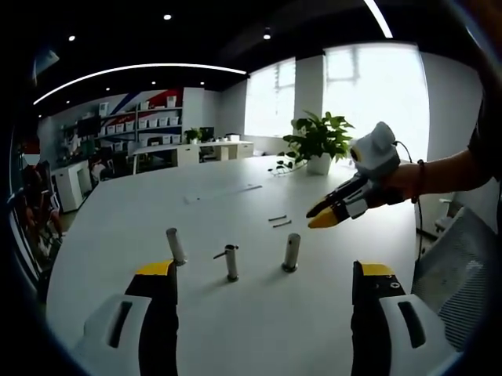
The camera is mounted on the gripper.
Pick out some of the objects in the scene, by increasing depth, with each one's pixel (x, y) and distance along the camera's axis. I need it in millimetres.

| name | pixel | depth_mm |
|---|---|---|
| metal cylinder | [230, 249] | 203 |
| metal cylinder | [180, 258] | 236 |
| metal cylinder | [289, 265] | 243 |
| green potted plant | [317, 141] | 810 |
| white desk | [185, 154] | 2702 |
| green potted plant | [192, 135] | 3151 |
| white storage bin | [129, 125] | 3556 |
| white storage bin | [171, 100] | 4194 |
| white storage bin | [173, 121] | 4460 |

